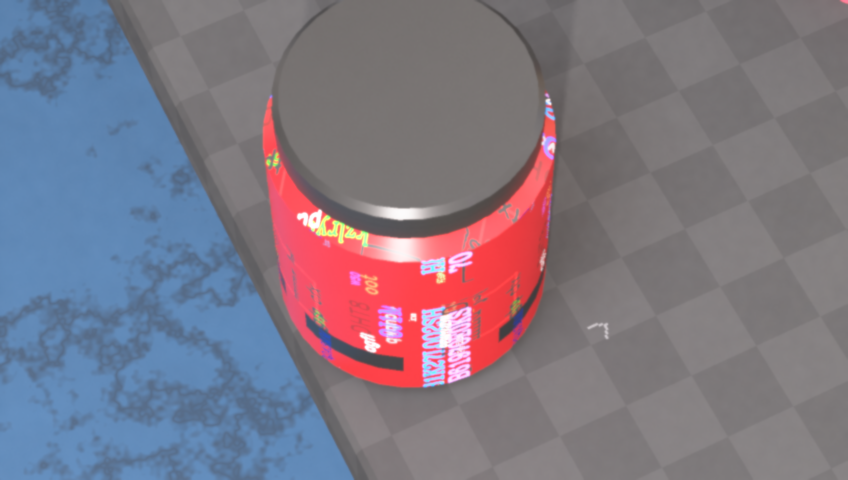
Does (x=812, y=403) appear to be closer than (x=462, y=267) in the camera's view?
No

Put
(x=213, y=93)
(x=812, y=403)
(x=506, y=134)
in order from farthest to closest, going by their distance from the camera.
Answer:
(x=213, y=93)
(x=812, y=403)
(x=506, y=134)

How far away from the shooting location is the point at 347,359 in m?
0.756

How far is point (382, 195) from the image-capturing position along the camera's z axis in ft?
2.223

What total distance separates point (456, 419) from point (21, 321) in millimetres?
865

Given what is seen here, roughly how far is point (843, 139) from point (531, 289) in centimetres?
12.3

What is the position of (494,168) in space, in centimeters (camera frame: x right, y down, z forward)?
(1.9, -1.9, 68.1)

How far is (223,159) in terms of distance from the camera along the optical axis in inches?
31.71

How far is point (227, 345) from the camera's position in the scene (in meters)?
1.581

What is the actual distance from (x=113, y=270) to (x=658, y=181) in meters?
0.848

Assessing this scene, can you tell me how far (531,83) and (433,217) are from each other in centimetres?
4.8

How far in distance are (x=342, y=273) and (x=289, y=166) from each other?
3.7 centimetres

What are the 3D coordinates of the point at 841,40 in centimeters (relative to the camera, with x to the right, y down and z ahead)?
(13.3, -6.4, 82.4)

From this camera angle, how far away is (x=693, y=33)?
826 mm

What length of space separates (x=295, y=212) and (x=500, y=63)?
6.8 centimetres

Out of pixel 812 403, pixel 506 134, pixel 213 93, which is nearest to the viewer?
pixel 506 134

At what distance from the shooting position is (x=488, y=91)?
2.271 feet

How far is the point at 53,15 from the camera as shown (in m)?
1.694

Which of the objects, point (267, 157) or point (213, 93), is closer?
point (267, 157)

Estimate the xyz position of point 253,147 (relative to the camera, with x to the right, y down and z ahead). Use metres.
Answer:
(-0.053, -0.029, 0.807)

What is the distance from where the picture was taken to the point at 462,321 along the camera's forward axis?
0.729m

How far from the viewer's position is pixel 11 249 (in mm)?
1613
